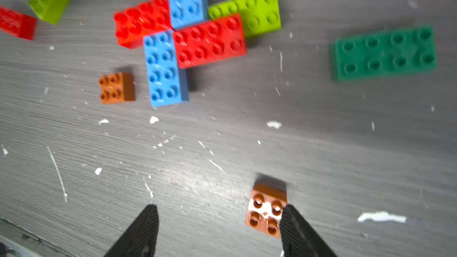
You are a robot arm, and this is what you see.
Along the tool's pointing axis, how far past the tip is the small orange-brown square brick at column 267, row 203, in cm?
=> 5.8 cm
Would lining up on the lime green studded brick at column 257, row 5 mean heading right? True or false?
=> True
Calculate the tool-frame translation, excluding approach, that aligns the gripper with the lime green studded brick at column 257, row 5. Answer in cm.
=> Right 2.9 cm and up 7.9 cm
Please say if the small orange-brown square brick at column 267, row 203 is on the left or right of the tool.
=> Right
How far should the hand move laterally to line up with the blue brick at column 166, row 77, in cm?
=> Left 5.3 cm
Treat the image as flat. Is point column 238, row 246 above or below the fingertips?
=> Below
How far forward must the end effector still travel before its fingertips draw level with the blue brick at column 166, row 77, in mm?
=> 111 mm
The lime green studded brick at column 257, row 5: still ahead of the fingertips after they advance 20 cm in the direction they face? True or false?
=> False
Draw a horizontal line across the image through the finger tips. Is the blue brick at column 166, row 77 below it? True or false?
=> False
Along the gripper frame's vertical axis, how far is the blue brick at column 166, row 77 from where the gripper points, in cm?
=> Up 2.3 cm
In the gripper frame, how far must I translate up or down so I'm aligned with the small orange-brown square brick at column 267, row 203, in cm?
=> Down 6.7 cm
